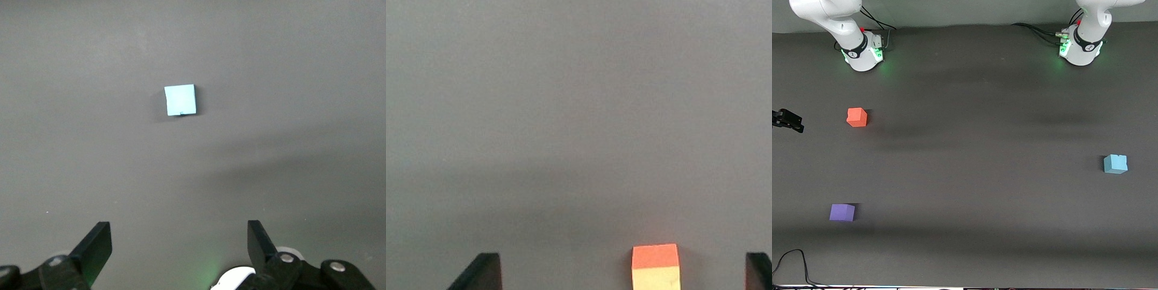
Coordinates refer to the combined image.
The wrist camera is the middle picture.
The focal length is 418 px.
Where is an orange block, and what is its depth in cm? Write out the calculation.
Pixel: (657, 279)
Edges: (631, 280), (679, 277)
Span in pixels = √((679 − 631)² + (280 − 277)²) = 48 px
True span ≈ 6.1 cm
Distance from the camera = focal length × true span / span in pixels = 418 × 6.1 / 48 = 53.1 cm
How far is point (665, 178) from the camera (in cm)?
56.6
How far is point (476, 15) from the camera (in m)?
0.533
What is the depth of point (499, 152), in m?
0.563
